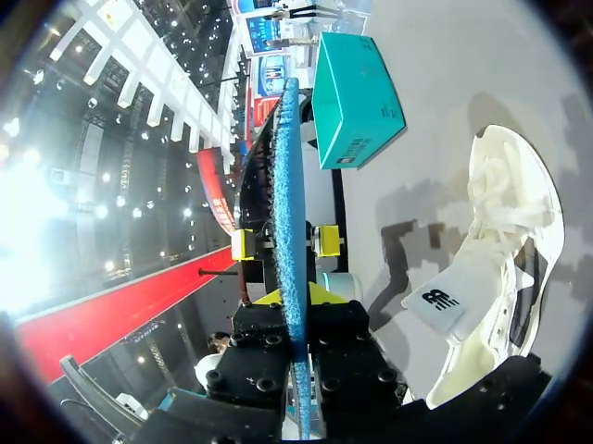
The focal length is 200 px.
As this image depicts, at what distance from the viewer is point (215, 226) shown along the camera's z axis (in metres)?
6.837

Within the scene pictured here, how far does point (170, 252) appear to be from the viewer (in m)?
5.214

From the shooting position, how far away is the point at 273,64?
5841 millimetres

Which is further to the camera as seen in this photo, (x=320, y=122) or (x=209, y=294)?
(x=209, y=294)

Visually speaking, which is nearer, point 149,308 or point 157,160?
point 149,308

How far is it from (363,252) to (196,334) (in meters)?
7.757

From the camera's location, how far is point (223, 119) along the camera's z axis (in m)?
6.661

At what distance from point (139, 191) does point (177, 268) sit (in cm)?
265.7

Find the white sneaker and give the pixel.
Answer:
[500, 240]

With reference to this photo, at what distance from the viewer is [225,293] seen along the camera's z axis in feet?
20.622

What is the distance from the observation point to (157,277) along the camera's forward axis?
4.355m

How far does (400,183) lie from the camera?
0.400 meters

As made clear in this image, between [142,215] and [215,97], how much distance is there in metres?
5.303

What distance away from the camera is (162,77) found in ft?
13.826

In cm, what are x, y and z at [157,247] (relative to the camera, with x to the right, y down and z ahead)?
(-438.7, 105.1, 475.9)

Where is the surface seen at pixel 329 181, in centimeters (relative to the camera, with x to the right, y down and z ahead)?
(38.3, -42.4, 262.0)

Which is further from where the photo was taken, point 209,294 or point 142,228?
point 209,294

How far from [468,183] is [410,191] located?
0.170m
